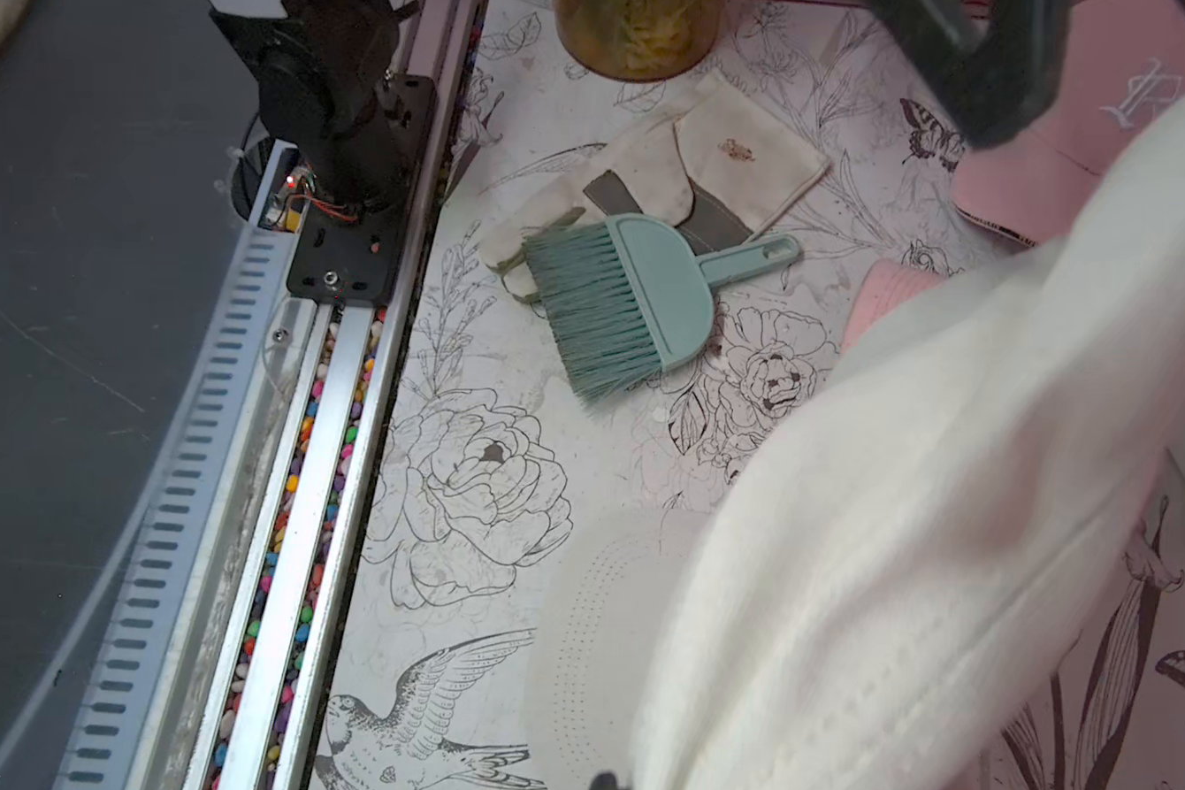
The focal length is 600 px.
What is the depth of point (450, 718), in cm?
34.6
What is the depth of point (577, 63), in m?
0.507
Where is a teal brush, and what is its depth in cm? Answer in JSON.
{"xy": [627, 287], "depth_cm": 41.6}
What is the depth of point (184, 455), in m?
0.387
